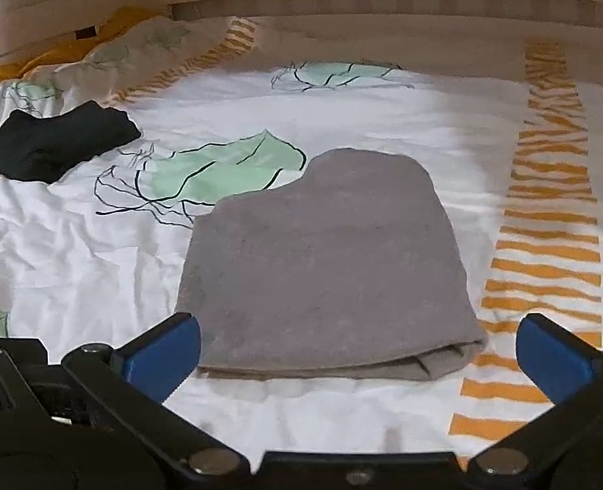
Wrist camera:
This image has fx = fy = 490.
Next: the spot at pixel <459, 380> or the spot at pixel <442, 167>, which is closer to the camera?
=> spot at pixel <459, 380>
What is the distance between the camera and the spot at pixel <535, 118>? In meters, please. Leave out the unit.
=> 0.67
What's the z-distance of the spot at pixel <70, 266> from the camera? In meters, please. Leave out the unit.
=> 0.47
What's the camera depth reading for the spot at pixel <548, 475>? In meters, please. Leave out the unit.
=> 0.05
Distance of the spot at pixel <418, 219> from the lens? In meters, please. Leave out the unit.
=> 0.37
